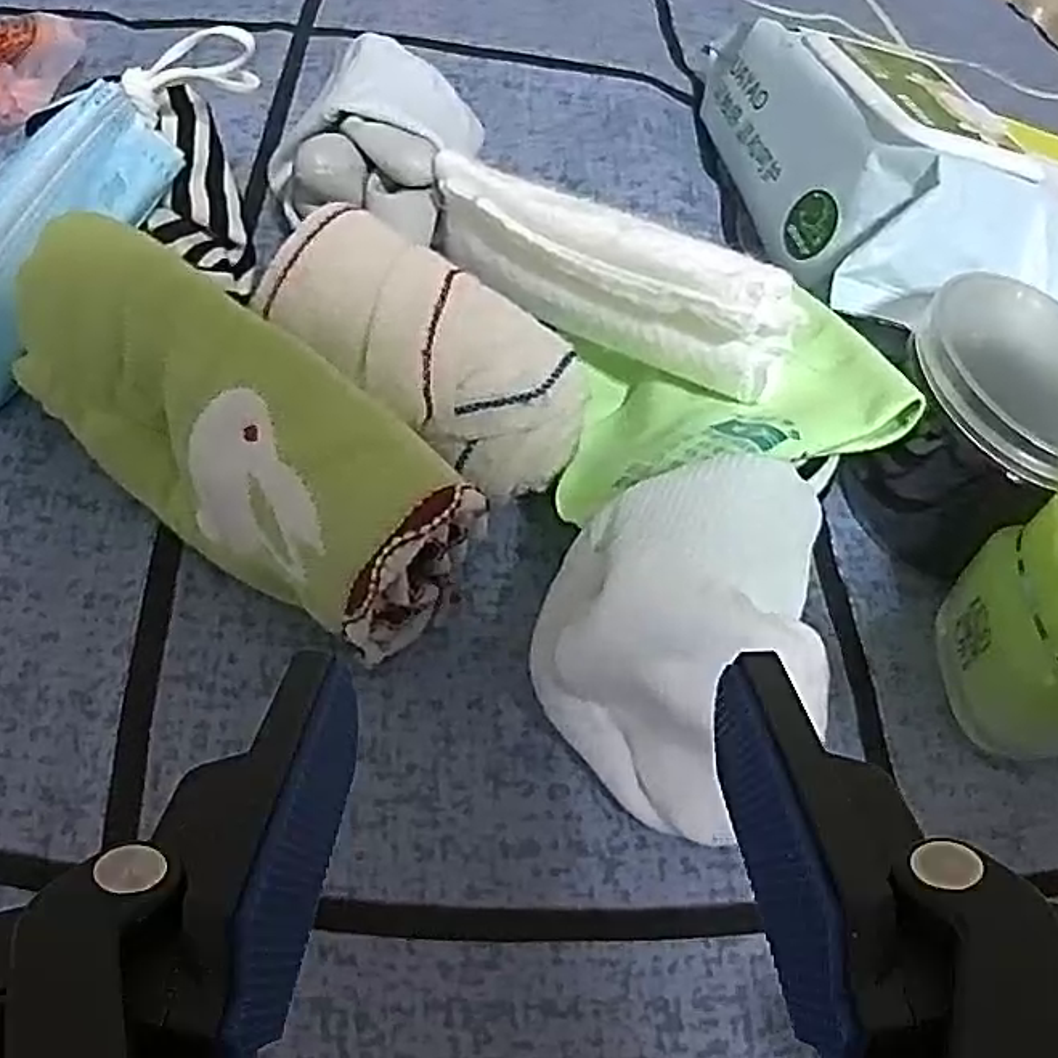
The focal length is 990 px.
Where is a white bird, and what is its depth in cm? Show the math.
Location: (252, 504)
Endpoints: (202, 409), (292, 583)
Size in pixels = √((292 - 202)² + (583 - 409)²) = 196 px
Real size ≈ 3.7 cm
Distance from the camera = focal length × real size / size in pixels = 990 × 3.7 / 196 = 18.7 cm
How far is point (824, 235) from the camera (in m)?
0.299
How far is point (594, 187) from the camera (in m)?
0.334
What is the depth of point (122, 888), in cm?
7.3
